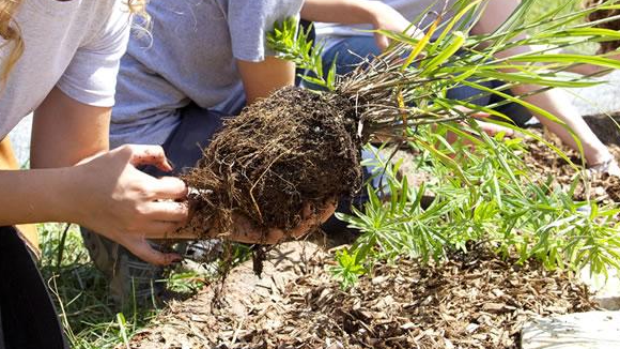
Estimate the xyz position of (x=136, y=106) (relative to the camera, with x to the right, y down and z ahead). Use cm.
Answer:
(-46, -18, 283)

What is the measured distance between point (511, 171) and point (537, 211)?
0.10 metres

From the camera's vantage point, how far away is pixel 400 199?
228 cm

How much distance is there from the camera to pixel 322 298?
246cm

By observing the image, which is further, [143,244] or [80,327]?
[80,327]

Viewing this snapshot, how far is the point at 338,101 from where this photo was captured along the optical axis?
2187 millimetres

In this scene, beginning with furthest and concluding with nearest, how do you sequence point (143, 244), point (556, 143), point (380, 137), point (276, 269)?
point (556, 143)
point (276, 269)
point (380, 137)
point (143, 244)

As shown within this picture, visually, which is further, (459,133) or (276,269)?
(276,269)

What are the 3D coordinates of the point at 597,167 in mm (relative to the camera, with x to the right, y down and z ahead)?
(825, -22, 3212)

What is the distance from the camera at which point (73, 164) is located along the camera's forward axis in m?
2.39

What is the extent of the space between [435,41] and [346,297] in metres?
0.61

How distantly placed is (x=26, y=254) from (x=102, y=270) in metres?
0.52

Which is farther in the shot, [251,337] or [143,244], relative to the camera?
[251,337]

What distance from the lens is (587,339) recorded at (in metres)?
2.15

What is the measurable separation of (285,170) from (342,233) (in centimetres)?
106

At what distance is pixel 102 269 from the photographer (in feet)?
9.07

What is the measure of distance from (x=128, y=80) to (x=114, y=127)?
0.43 ft

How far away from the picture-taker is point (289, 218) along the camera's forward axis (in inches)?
82.1

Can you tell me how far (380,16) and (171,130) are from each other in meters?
0.63

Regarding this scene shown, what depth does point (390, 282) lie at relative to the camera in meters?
2.44

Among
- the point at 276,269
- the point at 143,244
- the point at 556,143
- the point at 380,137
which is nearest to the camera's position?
the point at 143,244

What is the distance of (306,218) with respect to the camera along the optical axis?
2.11 meters

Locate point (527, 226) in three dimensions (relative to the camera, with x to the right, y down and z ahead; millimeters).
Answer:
(452, 107, 2319)
